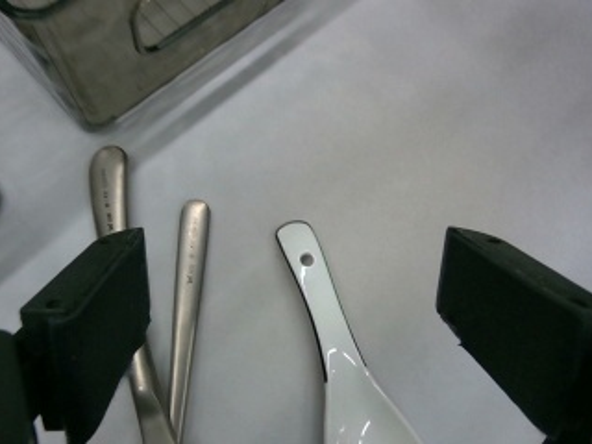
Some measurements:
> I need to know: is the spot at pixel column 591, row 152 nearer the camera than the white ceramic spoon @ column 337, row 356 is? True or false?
False.
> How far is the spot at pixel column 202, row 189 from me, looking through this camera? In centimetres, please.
About 18.2 cm.
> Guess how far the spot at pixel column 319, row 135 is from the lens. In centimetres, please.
About 20.2 cm.
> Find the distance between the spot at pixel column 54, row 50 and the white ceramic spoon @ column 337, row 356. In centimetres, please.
About 15.8 cm.
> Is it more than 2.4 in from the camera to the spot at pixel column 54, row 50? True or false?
True.
